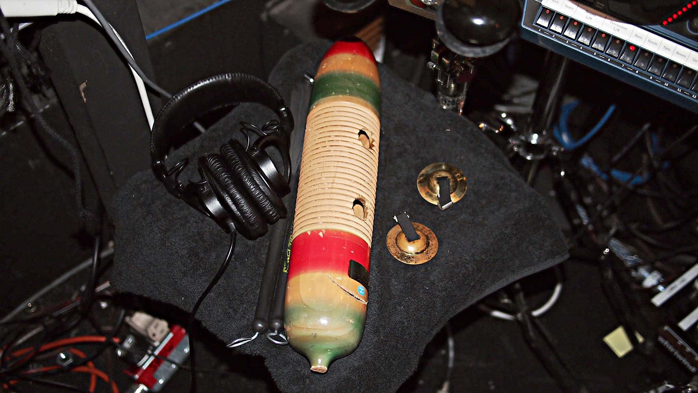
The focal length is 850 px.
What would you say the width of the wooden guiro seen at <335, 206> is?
3.2 in.
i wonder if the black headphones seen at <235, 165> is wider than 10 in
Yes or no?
No.
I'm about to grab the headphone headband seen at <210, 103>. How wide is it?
6.4 in.
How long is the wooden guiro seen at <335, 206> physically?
14.1 in.
